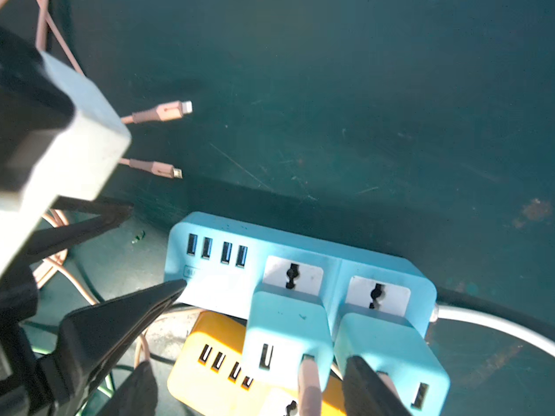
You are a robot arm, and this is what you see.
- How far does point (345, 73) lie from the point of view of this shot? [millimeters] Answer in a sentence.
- Looking through the camera, point (345, 73) is about 199 mm away.
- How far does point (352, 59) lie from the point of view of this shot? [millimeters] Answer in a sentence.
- Looking through the camera, point (352, 59) is about 198 mm away.
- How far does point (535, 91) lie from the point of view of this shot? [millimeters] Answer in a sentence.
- Looking through the camera, point (535, 91) is about 200 mm away.
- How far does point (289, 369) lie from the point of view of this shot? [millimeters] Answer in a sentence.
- Looking through the camera, point (289, 369) is about 135 mm away.
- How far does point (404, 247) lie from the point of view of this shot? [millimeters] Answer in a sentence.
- Looking through the camera, point (404, 247) is about 209 mm away.
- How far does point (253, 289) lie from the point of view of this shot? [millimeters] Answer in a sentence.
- Looking through the camera, point (253, 289) is about 175 mm away.
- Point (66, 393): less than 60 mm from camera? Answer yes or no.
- No
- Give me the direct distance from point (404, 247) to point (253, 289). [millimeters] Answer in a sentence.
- The distance of point (404, 247) from point (253, 289) is about 106 mm.
